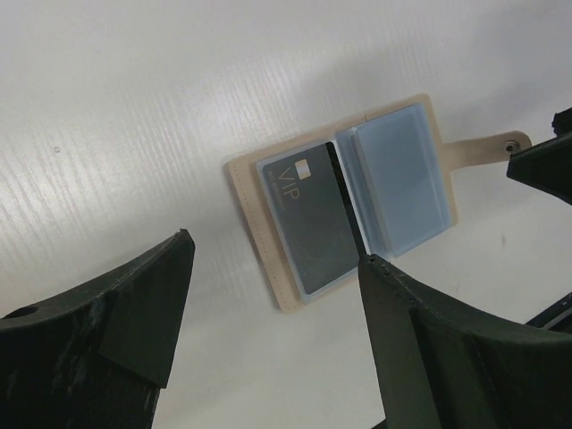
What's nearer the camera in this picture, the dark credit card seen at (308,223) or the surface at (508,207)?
The dark credit card seen at (308,223) sits closer.

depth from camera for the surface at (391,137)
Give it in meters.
I'd say 0.239 m.

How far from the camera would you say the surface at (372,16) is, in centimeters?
The depth is 23.5 cm.

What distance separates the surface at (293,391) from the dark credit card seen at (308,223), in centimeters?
Roughly 11.7 cm in a straight line.

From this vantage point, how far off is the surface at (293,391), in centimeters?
The surface at (293,391) sits about 23.9 cm away.

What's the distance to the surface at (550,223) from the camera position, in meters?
Its depth is about 0.316 m.

